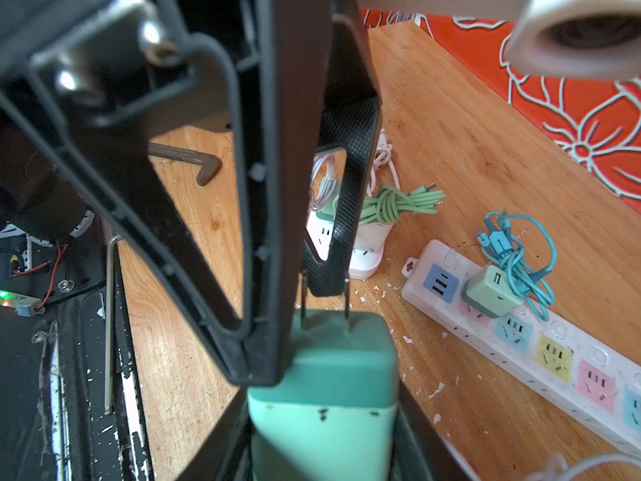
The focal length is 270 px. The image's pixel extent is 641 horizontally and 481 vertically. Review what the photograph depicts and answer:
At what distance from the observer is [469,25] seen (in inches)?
22.44

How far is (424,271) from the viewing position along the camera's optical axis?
1.043 feet

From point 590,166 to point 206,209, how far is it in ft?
2.15

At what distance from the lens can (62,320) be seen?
29.4cm

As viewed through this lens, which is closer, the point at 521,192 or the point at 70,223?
the point at 70,223

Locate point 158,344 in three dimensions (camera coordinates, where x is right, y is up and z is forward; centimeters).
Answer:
(-17.3, -10.3, 29.1)

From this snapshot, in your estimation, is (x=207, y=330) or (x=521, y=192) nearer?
(x=207, y=330)

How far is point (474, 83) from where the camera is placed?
55.4 centimetres

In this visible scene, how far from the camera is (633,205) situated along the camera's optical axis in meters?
0.45

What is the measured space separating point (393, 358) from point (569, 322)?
350 mm

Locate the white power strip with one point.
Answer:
(549, 353)

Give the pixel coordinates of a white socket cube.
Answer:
(361,253)

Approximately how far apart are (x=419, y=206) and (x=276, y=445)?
20.1 cm

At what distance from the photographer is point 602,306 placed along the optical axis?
1.136 feet

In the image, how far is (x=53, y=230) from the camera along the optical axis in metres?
0.31

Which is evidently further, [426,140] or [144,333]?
[426,140]

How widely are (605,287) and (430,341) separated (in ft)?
0.86

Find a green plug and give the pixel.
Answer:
[325,375]

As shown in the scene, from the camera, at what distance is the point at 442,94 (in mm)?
529

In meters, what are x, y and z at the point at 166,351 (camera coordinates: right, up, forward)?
(-0.162, -0.109, 0.288)
